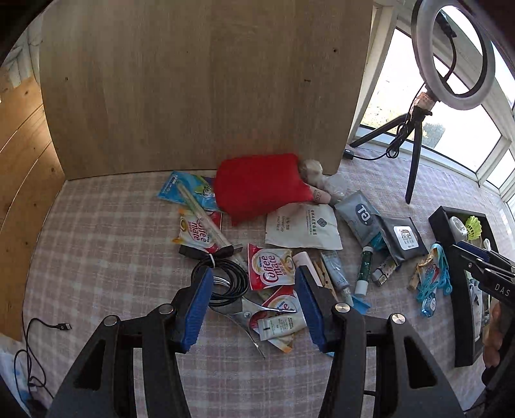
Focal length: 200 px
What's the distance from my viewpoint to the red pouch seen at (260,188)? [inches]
9.5
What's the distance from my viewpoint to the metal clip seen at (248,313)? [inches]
7.1
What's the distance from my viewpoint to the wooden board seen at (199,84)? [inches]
8.2
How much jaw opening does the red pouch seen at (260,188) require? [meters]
0.115
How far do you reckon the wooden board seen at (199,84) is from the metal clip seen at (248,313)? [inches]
11.0
